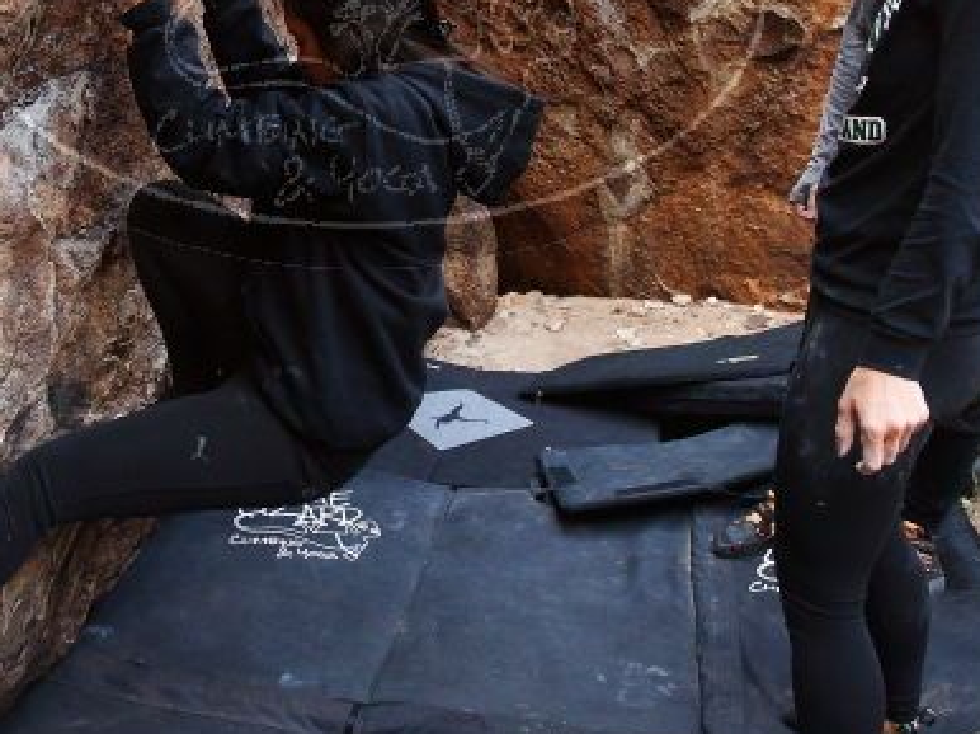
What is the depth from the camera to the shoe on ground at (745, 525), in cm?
309.4
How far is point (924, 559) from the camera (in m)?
2.908
